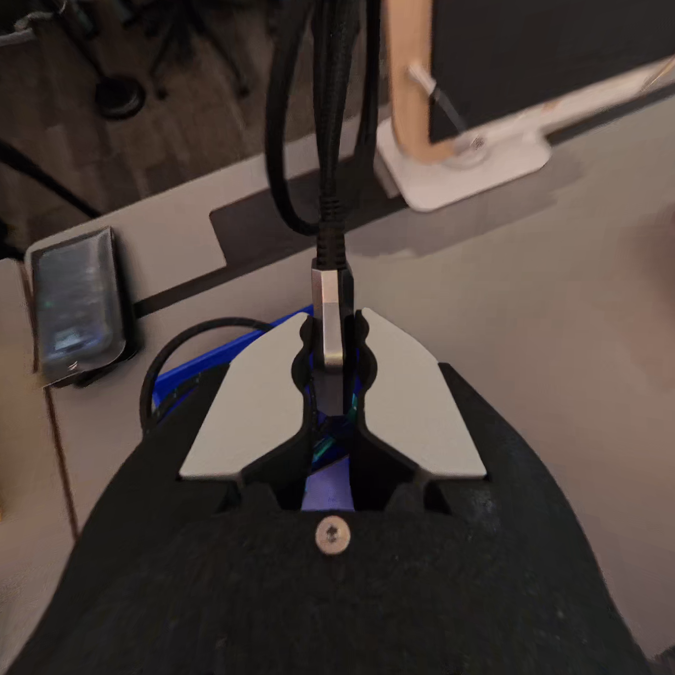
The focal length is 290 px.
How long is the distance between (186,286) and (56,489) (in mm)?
302

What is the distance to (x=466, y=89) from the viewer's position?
0.253 meters

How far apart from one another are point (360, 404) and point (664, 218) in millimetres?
581

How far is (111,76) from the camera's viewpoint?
1.407 meters

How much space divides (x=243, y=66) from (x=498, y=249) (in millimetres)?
1698

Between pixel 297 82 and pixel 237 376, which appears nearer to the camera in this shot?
pixel 237 376

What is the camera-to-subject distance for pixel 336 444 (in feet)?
0.871

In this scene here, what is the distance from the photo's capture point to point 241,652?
38 mm

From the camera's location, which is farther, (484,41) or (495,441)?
(484,41)

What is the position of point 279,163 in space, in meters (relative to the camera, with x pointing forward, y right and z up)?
(0.108, -0.022, 0.066)

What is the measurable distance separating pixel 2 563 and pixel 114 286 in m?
0.363

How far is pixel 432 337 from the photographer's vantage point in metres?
0.374

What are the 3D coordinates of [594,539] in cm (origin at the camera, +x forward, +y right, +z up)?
(31.8, 28.5, -22.5)

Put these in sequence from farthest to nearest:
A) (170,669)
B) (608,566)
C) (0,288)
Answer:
(0,288) → (608,566) → (170,669)

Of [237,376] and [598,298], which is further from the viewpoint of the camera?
[598,298]

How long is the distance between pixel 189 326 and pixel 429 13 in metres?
0.394

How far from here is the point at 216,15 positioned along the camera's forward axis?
1463mm

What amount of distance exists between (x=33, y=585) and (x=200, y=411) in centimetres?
50.3

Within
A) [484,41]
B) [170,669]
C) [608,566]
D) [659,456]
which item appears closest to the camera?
[170,669]

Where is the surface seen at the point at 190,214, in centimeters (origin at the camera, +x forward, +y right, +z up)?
(42.5, -21.9, 18.3)

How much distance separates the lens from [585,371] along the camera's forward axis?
358 millimetres

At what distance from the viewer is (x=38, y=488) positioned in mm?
363

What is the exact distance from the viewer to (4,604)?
0.338m
